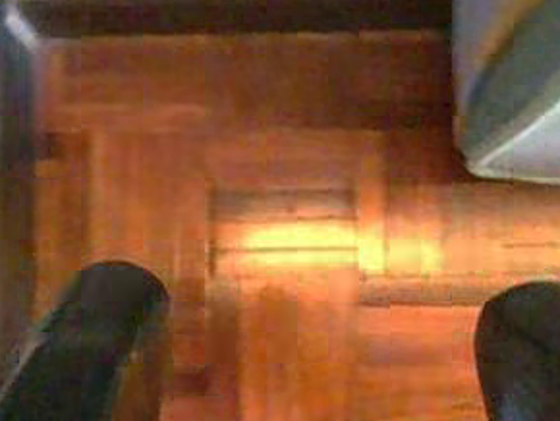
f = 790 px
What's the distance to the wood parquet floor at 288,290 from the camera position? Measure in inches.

26.6 inches

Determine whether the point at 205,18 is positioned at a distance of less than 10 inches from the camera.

nope

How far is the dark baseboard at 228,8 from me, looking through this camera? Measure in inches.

25.2 inches

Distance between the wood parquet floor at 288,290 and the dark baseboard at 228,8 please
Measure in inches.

9.3 inches

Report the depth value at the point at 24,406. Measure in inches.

2.7 inches

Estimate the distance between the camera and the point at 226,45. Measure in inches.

27.5 inches

